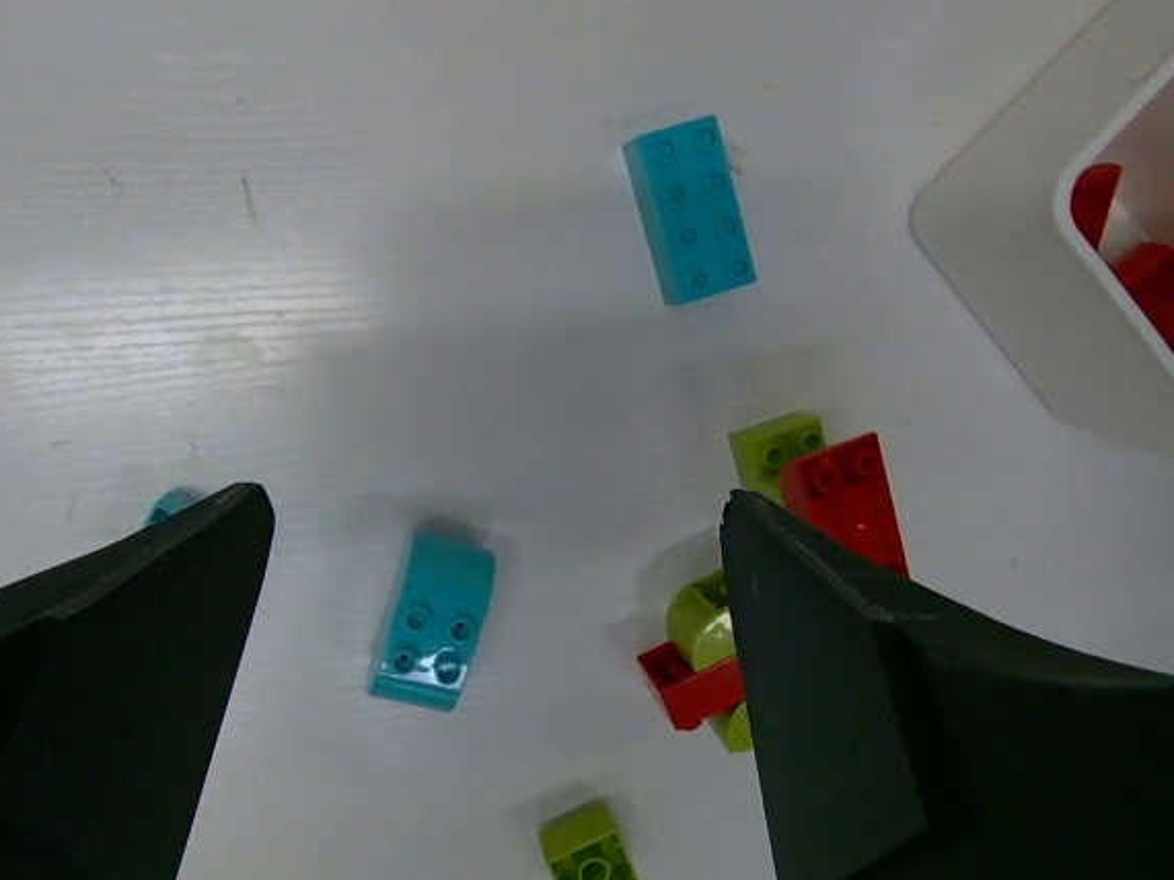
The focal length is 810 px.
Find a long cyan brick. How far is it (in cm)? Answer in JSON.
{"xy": [691, 210], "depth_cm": 29.3}
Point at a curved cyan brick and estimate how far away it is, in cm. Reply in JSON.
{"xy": [434, 619], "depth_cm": 28.1}
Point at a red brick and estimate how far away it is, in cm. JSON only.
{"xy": [846, 502], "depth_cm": 27.7}
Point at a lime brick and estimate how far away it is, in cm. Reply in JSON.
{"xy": [591, 852], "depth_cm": 32.4}
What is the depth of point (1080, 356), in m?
0.289
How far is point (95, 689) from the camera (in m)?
0.091
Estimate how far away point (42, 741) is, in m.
0.082
